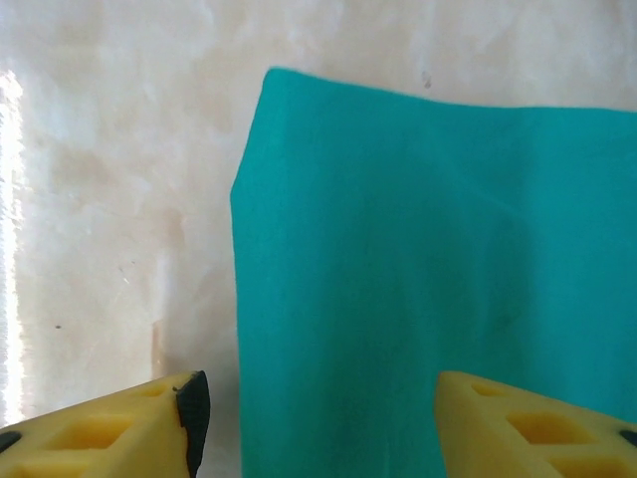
the teal soft cloth t-shirt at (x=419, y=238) left or right of hand: Right.
the teal soft cloth t-shirt forward distance from tips along the approach axis: 2.0 in.
the teal soft cloth t-shirt vertical displacement from TCP boresight, wrist camera: Up: 0.6 in.
